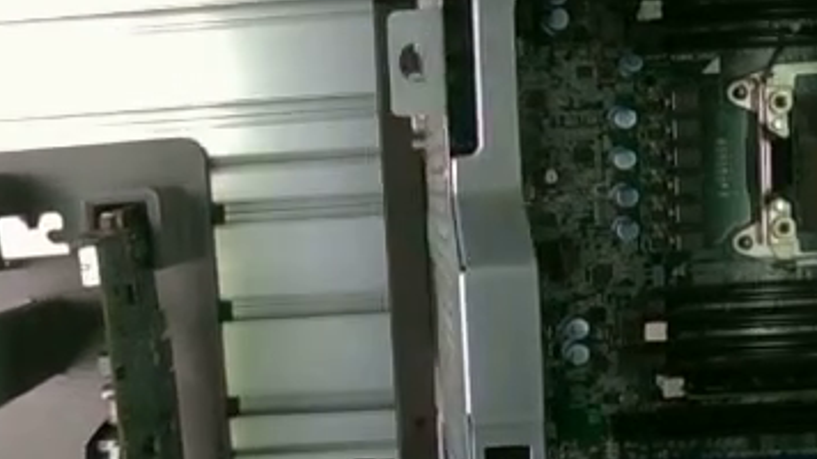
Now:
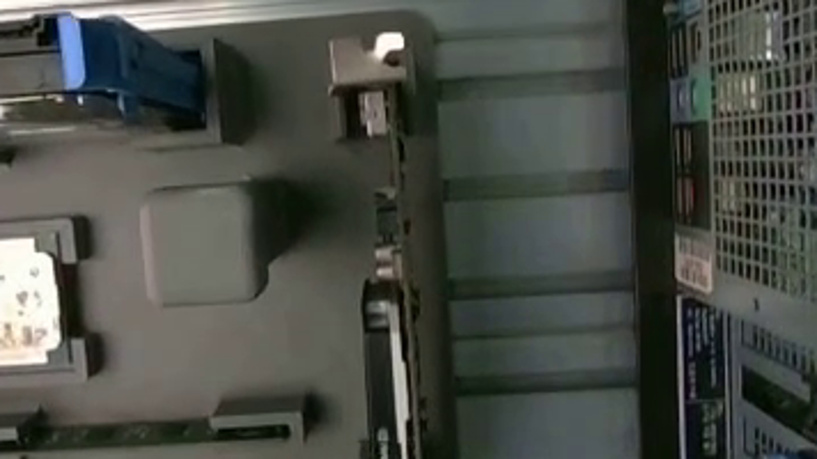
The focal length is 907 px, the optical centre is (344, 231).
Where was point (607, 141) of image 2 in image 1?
[381, 263]
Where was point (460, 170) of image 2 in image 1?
[240, 290]
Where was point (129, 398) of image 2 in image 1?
out of view
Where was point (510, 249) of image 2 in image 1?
[286, 368]
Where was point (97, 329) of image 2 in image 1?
out of view
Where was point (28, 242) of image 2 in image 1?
out of view
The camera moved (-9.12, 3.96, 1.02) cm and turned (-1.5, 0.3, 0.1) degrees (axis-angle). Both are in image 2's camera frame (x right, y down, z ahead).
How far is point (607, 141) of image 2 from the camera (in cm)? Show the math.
In image 1: (381, 263)
Lens distortion: small
With the camera's turn undone = (381, 263) rotated by (1.5, -0.3, -0.1) degrees = (376, 239)
Disparity in x = 376 - 607 = -231 px
Pixels from centre = 376 - 344 = 32 px
Depth = (focal length * move right - pixels from centre * move ahead) / disparity = (907 * (-9.12) - 32 * 1.02) / (-231) = (-8271.84 - 32.64) / (-231) = -8304.48 / (-231) = 36.0 cm
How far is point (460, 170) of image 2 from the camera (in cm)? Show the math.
In image 1: (240, 290)
Lens distortion: small
With the camera's turn undone = (240, 290) rotated by (1.5, -0.3, -0.1) degrees = (235, 266)
Disparity in x = 235 - 460 = -225 px
Pixels from centre = 235 - 344 = -109 px
Depth = (focal length * move right - pixels from centre * move ahead) / disparity = (907 * (-9.12) - (-109) * 1.02) / (-225) = (-8271.84 - (-111.18)) / (-225) = -8160.66 / (-225) = 36.3 cm
